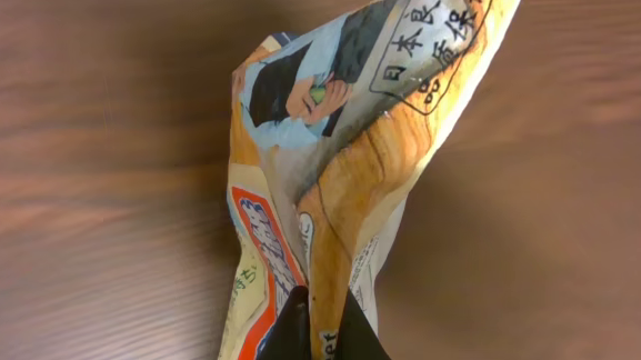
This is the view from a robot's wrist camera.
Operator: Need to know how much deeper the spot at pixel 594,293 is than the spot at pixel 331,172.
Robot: 219 mm.
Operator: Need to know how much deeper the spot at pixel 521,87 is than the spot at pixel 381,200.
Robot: 241 mm.
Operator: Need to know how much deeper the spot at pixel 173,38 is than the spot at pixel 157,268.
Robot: 30 mm.
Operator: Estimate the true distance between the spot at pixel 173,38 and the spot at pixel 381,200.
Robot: 198 mm.
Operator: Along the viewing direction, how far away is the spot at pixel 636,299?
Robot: 311 mm.
